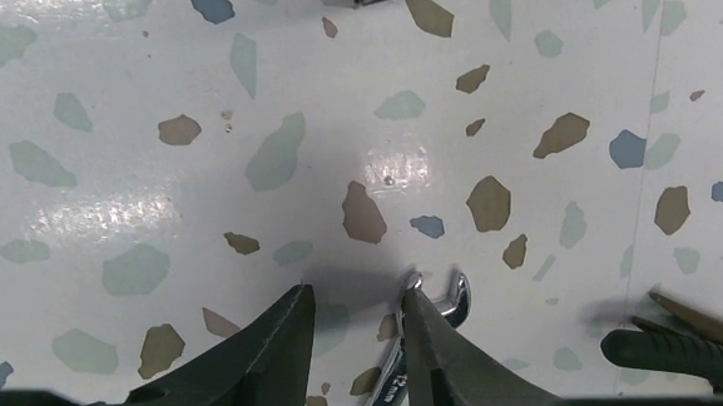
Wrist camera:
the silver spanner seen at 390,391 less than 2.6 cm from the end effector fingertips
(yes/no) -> No
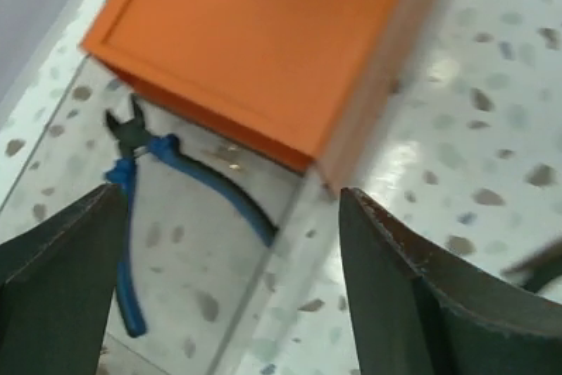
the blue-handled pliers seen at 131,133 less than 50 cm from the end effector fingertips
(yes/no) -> Yes
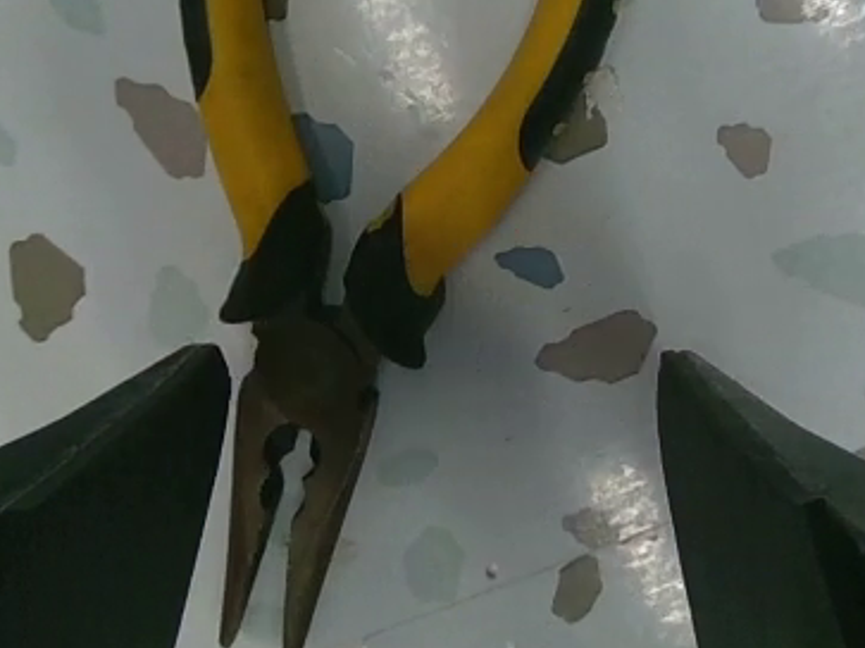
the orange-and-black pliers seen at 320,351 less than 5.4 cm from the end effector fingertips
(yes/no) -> Yes
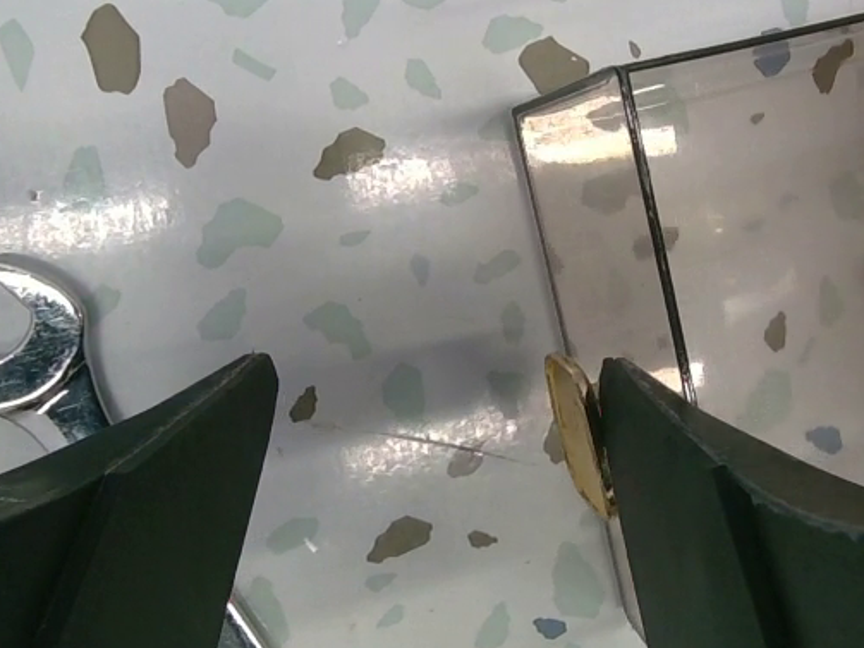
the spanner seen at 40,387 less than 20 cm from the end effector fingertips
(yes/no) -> Yes
